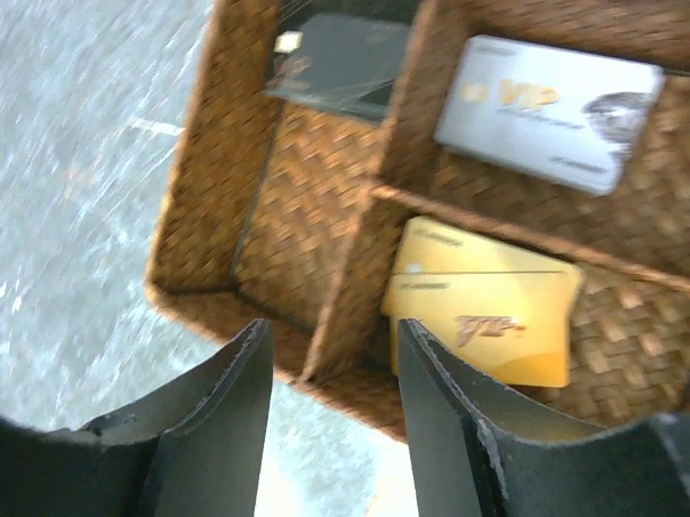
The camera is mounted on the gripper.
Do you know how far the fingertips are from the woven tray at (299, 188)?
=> 174 millimetres
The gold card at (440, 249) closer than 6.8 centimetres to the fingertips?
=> no
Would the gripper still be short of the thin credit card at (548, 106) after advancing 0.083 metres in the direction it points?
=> yes
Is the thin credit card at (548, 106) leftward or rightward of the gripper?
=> right
